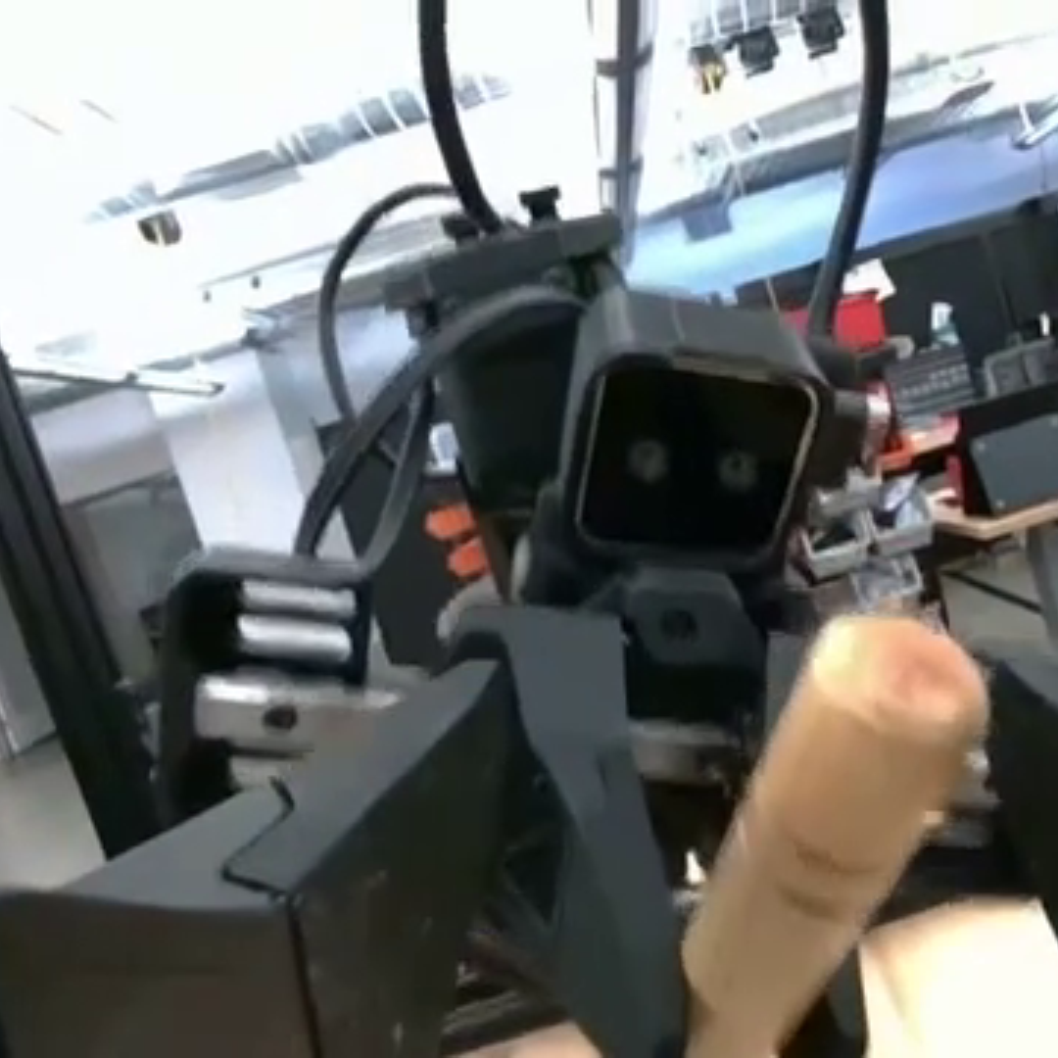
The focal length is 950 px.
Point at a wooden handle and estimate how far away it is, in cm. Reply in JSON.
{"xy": [889, 706], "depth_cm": 7.8}
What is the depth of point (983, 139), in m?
4.852
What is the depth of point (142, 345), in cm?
471.8
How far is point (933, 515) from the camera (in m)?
2.414
